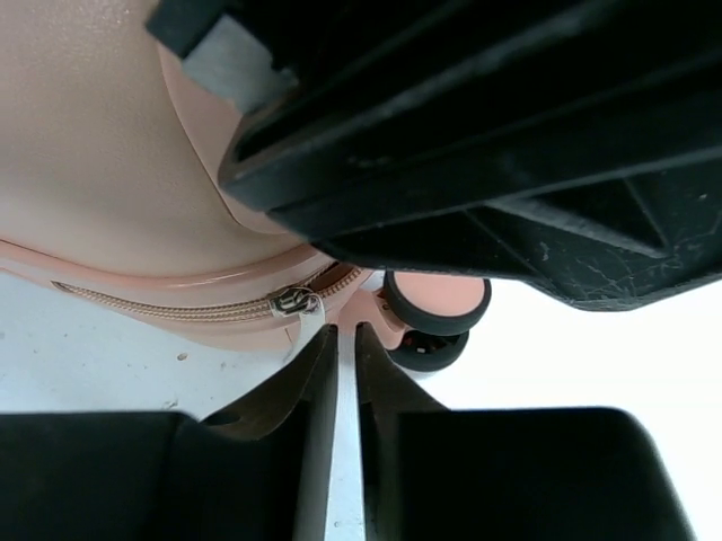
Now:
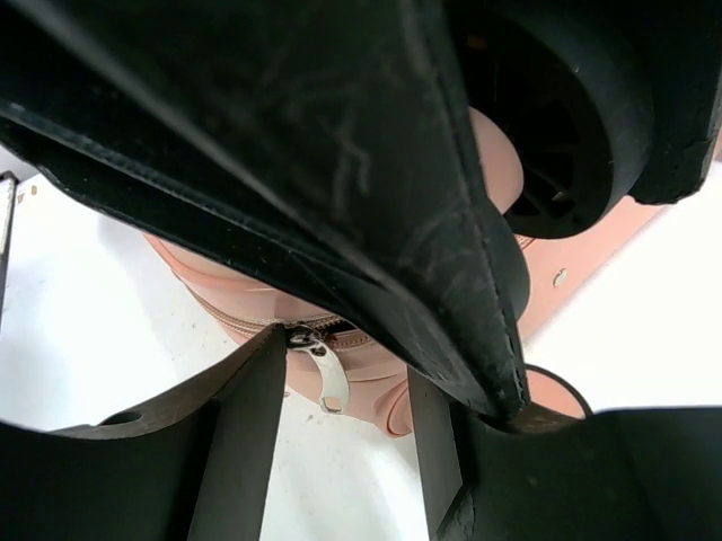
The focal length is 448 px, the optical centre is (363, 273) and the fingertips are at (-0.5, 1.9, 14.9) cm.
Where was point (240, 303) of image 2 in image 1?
[244, 289]
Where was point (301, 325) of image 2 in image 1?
[292, 288]
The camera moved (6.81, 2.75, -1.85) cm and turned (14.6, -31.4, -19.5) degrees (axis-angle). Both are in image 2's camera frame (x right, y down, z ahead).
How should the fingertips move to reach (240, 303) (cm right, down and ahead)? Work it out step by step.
Match in image 1: (244, 289)
Lens distortion: small
Corrected for the turn = (244, 289) rotated by (-14.6, 31.4, 19.5) degrees = (473, 408)
Disparity in x = 473 - 240 = 233 px
Pixels from centre = 473 - 363 = 110 px
Depth = (focal length × move right - pixels from centre × move ahead) / disparity = (448 × 6.81 - 110 × (-1.85)) / 233 = (3050.88 - (-203.5)) / 233 = 3254.38 / 233 = 14.0 cm
Right of the camera = (x - centre x) × depth / focal length = (240 - 363) × 14.0 / 448 = -3.8 cm
Down from the camera = (y - centre y) × depth / focal length = (303 - 273) × 14.0 / 448 = 0.9 cm
From the fingertips = (right, down, depth) - fingertips = (-3.8, 0.9, 14.0) - (-0.5, 1.9, 14.9) = (-3.3, -1.0, -0.9) cm
If I closed now, would that point be between the fingertips? maybe
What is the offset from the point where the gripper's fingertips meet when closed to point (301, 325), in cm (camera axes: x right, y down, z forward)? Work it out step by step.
Match in image 1: (292, 288)
Lens distortion: small
Corrected for the turn = (292, 288) rotated by (-14.6, 31.4, 19.5) degrees = (523, 429)
Disparity in x = 523 - 301 = 222 px
Pixels from centre = 523 - 363 = 160 px
Depth = (focal length × move right - pixels from centre × move ahead) / disparity = (448 × 6.81 - 160 × (-1.85)) / 222 = (3050.88 - (-296)) / 222 = 3346.88 / 222 = 15.1 cm
Right of the camera = (x - centre x) × depth / focal length = (301 - 363) × 15.1 / 448 = -2.1 cm
Down from the camera = (y - centre y) × depth / focal length = (325 - 273) × 15.1 / 448 = 1.8 cm
From the fingertips = (right, down, depth) - fingertips = (-2.1, 1.8, 15.1) - (-0.5, 1.9, 14.9) = (-1.6, -0.1, 0.2) cm
If I closed now, would that point be between the fingertips? yes
